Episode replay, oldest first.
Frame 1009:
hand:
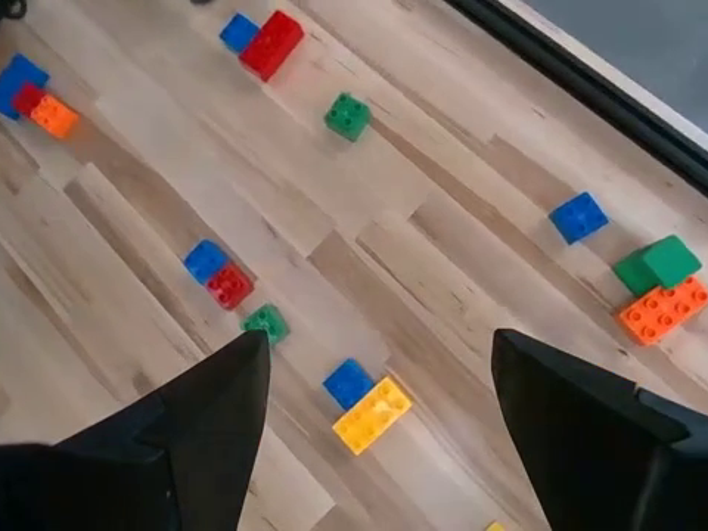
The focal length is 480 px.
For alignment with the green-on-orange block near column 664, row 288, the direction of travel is right.
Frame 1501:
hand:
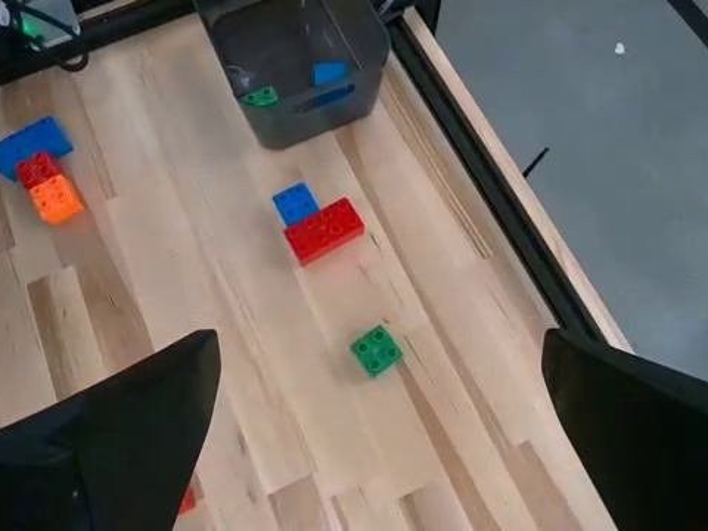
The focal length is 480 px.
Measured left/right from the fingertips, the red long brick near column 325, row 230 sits 25 millimetres to the left.
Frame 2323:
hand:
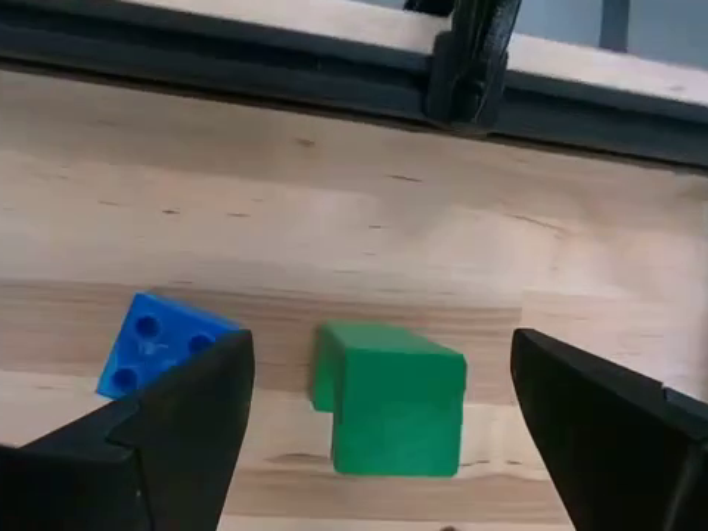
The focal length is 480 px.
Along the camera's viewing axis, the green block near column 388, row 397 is 112 millimetres out.
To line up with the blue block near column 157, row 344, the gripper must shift left.
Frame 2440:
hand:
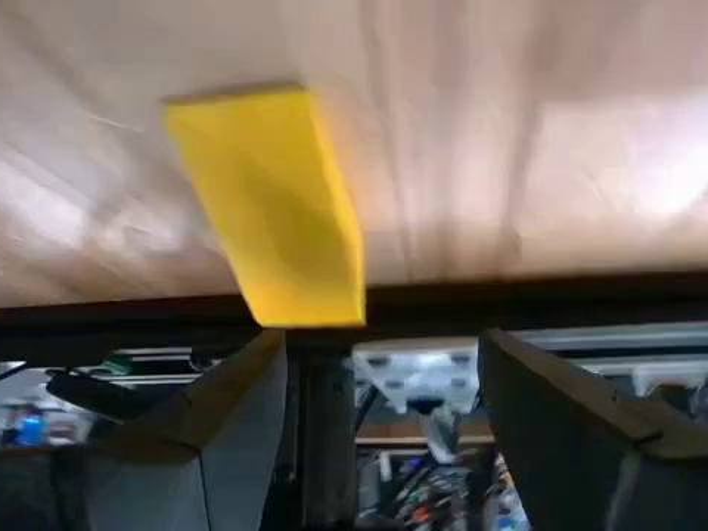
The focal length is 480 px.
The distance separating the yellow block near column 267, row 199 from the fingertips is 43 millimetres.
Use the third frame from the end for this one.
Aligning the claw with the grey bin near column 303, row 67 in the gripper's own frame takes 50 millimetres to the left and 75 millimetres up.
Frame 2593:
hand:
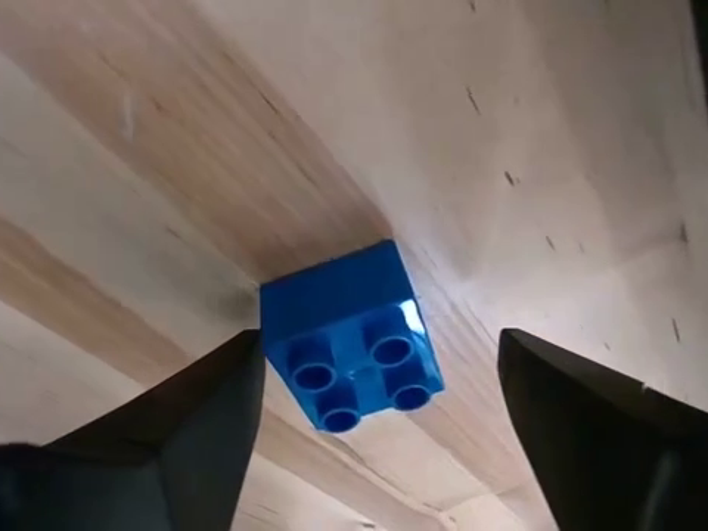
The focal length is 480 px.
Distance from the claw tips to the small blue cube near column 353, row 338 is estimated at 19 millimetres.
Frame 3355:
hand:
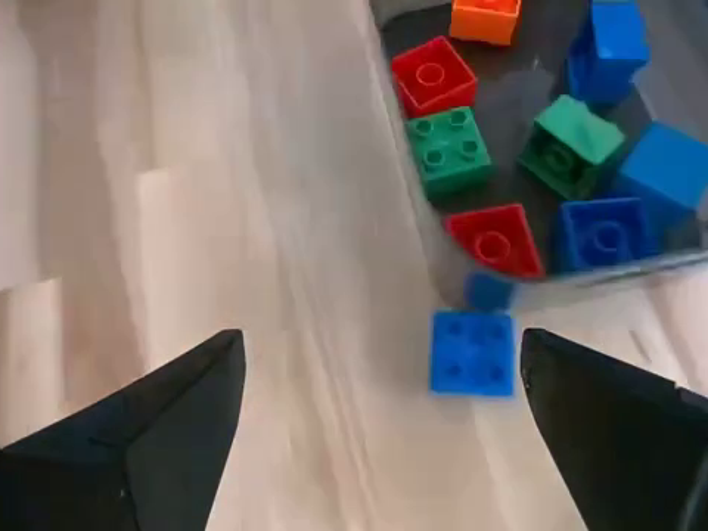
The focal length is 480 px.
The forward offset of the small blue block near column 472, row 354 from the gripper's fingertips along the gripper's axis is 67 millimetres.
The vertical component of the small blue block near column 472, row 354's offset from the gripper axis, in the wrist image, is 42 millimetres down.
